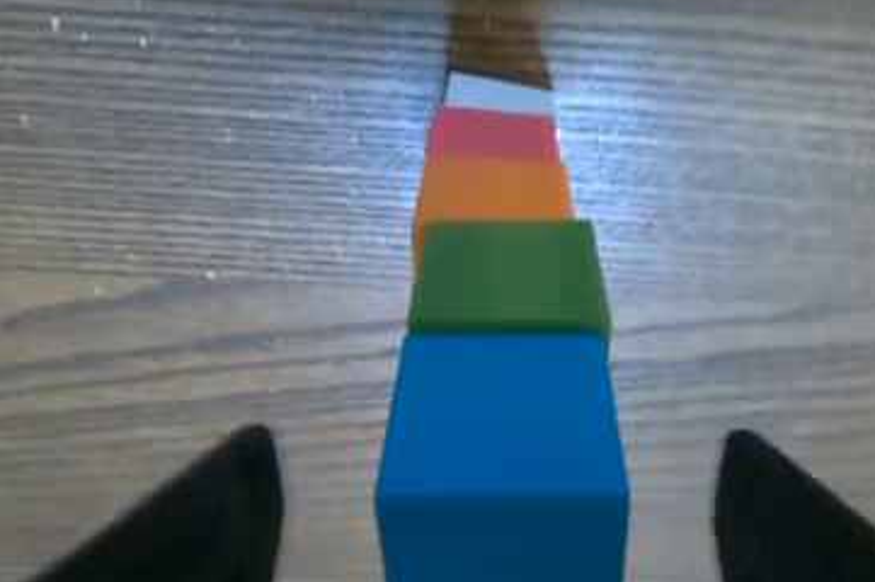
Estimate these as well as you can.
Q: Compute the x-y correction (tool frame, no approach) needed to point the gripper at the green cube at (507, 280). [cm] Return JSON. Use signs: + is left and down.
A: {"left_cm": -0.1, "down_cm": -1.3}
Q: Estimate the gripper-frame move that brings the fingertips to the orange cube at (498, 192). [cm] Return JSON. Use signs: + is left and down and forward.
A: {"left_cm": 0.1, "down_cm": -1.3, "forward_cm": 5.3}
Q: How far is the fingertip position from the blue cube at (502, 486) in cm? Return JSON.
A: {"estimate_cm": 1.3}
Q: From the fingertips, how far forward (along the gripper axis) is the green cube at (507, 280) in cm? Return JSON.
A: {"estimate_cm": 2.3}
Q: What is the current distance between the fingertips and the white cube at (502, 95) in cm? Return JSON.
A: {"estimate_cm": 10.8}
